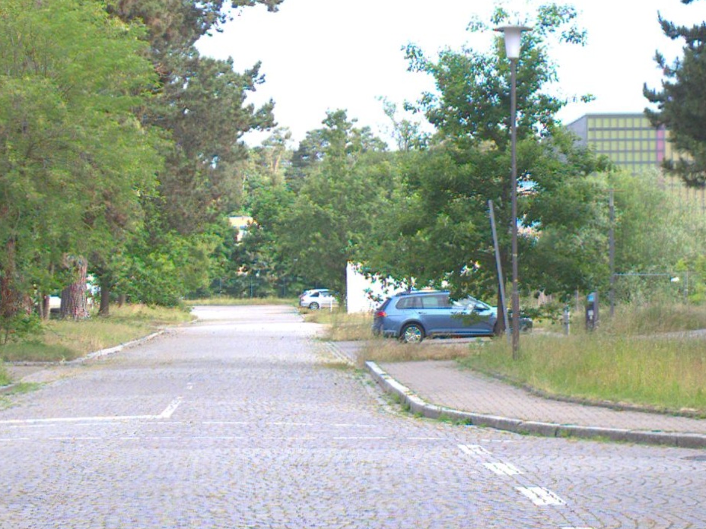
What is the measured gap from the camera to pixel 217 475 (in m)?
20.2

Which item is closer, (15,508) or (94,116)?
(15,508)

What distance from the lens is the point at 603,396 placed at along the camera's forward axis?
3162 cm

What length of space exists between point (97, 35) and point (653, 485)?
36.2 m

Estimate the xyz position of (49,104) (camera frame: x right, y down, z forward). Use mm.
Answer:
(-6176, -3238, 52981)

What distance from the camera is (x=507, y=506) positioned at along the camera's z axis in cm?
1714

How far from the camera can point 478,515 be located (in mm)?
16518

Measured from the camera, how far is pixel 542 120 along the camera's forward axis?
5198 centimetres

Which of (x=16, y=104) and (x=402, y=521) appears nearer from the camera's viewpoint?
(x=402, y=521)

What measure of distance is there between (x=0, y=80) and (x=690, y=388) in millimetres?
26435

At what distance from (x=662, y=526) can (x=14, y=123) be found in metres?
38.6

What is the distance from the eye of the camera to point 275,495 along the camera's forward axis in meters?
18.3

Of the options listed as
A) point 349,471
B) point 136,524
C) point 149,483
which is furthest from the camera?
point 349,471

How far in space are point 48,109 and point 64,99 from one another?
37 centimetres

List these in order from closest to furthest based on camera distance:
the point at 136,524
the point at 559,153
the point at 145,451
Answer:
the point at 136,524 → the point at 145,451 → the point at 559,153

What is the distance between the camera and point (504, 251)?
53.3 metres

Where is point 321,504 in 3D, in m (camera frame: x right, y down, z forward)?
(-0.21, 1.60, 17.54)

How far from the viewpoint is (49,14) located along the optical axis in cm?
5315

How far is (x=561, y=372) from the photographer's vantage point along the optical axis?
3598 cm

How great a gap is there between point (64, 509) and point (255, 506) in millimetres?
1256

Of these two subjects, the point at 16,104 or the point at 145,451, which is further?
the point at 16,104

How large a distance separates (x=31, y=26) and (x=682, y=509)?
1544 inches

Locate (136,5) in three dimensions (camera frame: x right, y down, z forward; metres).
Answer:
(-5.55, -6.59, 66.76)
